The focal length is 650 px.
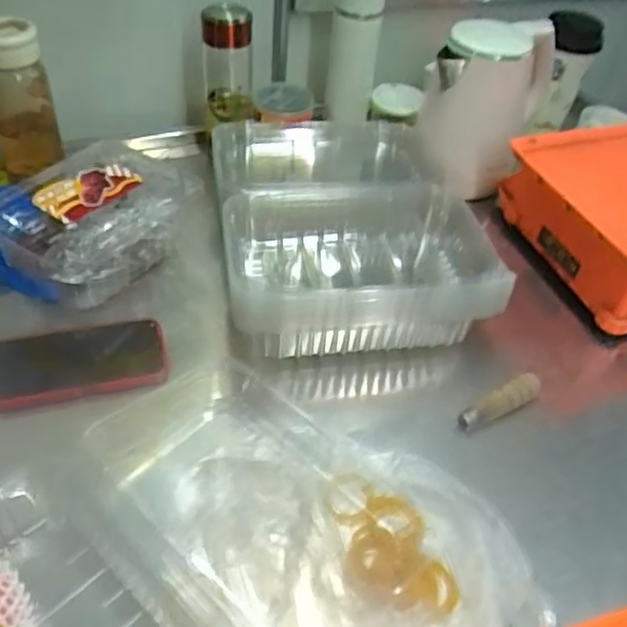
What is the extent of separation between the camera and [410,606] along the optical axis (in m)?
0.49

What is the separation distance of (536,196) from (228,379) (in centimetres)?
44.7

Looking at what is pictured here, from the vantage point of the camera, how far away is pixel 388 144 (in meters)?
0.88

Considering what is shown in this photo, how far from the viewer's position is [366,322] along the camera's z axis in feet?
2.05

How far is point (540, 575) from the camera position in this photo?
1.717ft

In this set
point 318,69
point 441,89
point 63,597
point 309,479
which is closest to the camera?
point 63,597

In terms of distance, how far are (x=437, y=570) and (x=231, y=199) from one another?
16.76 inches

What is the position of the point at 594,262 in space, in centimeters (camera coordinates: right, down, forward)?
(31.7, -5.7, 73.1)

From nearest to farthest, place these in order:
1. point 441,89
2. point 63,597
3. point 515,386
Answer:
1. point 63,597
2. point 515,386
3. point 441,89

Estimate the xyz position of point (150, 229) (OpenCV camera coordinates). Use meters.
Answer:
(-0.170, -0.087, 0.677)

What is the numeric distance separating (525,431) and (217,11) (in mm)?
614

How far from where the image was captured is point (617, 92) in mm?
1155

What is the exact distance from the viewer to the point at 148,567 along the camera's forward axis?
0.50m

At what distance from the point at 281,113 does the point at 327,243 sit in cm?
24.6

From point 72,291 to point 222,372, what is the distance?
21.9cm

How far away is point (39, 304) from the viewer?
0.73 metres

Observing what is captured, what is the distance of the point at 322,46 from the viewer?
94.5 centimetres

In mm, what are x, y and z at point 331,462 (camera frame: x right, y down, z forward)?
(16, 135, 586)

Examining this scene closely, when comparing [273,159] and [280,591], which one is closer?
[280,591]

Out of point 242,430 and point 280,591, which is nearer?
point 280,591

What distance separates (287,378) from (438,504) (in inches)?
8.11

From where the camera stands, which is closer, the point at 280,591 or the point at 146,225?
the point at 280,591

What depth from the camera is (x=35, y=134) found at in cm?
83.4
